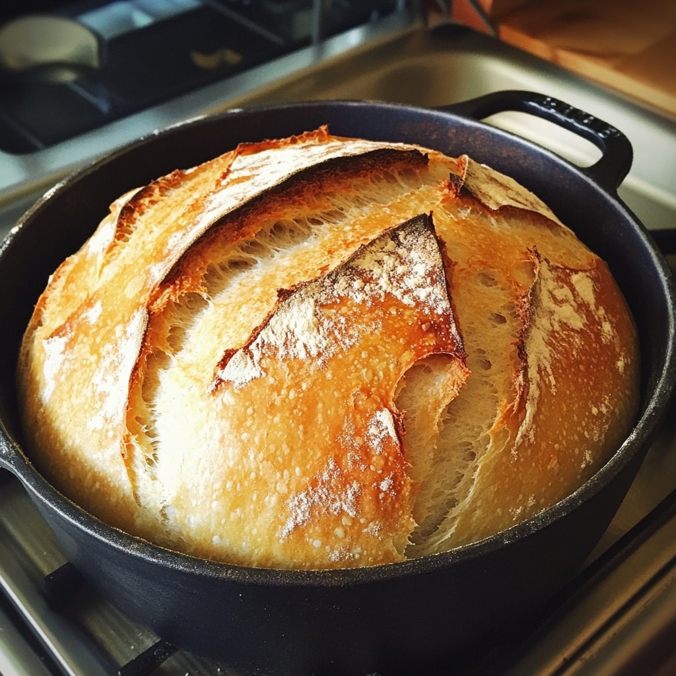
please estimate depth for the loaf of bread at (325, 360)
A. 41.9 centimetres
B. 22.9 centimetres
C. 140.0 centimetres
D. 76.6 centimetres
A
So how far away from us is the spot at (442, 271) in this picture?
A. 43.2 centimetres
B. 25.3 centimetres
A
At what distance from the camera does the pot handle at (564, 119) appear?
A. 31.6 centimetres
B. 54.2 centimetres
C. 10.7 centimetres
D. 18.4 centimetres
B
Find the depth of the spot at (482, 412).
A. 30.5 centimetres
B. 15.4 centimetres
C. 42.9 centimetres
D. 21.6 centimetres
C
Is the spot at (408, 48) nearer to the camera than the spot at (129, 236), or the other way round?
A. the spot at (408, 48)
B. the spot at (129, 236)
B
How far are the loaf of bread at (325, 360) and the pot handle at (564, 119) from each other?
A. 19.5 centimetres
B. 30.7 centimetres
A
